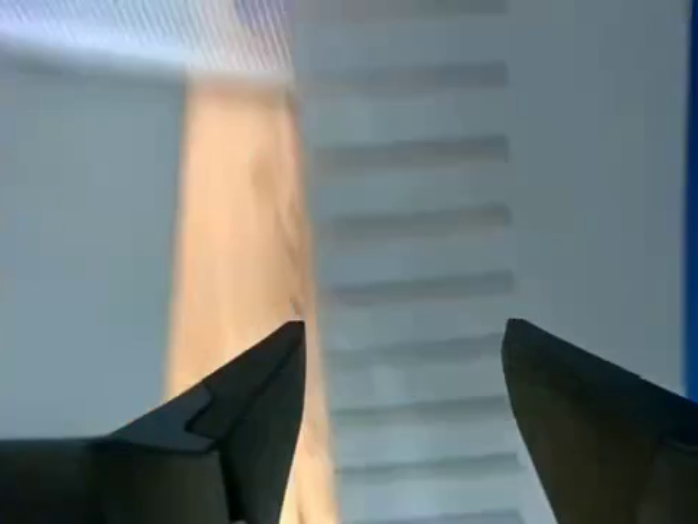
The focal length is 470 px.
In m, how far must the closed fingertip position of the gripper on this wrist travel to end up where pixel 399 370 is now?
0.14

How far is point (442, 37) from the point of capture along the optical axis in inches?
8.89

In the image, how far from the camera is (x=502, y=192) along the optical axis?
0.23 meters

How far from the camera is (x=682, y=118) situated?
0.738 feet

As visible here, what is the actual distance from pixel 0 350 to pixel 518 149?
0.28m

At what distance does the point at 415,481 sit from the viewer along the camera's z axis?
0.809 feet

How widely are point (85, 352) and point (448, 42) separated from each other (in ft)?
0.79

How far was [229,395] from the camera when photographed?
0.07 m

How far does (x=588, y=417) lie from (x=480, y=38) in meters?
0.20

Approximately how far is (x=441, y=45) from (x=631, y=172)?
113mm

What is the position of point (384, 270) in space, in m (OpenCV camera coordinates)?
(0.018, 0.004, 0.237)

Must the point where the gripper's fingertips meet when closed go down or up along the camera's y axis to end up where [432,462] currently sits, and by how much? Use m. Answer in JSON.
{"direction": "down", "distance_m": 0.086}

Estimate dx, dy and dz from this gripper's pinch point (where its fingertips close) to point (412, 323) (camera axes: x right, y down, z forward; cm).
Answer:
(1.8, 1.3, 13.0)

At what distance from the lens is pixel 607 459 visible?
67 mm

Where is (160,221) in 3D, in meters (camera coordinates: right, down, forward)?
(-0.095, -0.020, 0.241)

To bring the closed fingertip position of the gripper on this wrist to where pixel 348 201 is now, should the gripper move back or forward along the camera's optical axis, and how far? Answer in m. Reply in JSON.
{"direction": "forward", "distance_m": 0.126}

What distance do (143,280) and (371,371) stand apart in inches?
4.96

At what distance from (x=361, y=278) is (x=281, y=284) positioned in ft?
0.13

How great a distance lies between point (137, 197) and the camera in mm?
240

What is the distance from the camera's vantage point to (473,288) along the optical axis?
0.774 feet

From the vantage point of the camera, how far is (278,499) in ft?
0.27

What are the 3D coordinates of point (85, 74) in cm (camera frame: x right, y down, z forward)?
(-13.0, -9.2, 23.5)
